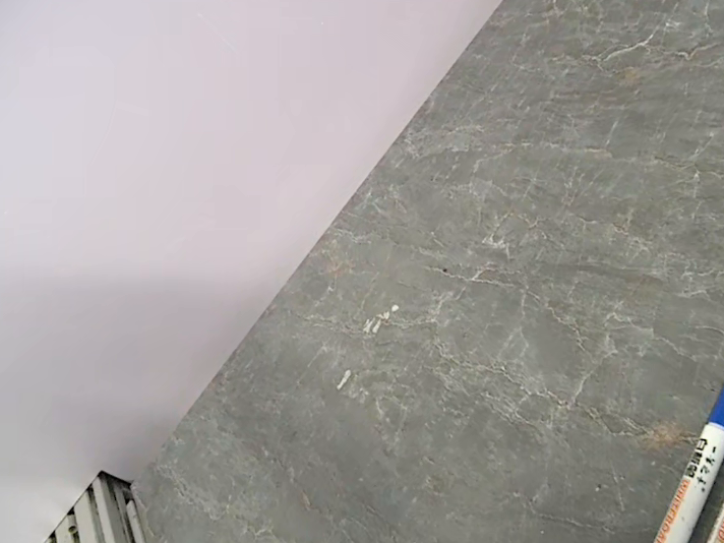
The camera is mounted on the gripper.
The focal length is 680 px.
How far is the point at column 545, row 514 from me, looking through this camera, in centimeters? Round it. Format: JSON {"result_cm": 38}
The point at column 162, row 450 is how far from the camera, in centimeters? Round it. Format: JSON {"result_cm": 69}
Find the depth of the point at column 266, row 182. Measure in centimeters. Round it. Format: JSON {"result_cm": 69}
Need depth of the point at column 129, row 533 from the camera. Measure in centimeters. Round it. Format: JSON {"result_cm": 66}
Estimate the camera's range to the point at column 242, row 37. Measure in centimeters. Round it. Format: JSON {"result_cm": 64}
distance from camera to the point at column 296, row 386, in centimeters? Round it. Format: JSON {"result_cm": 60}
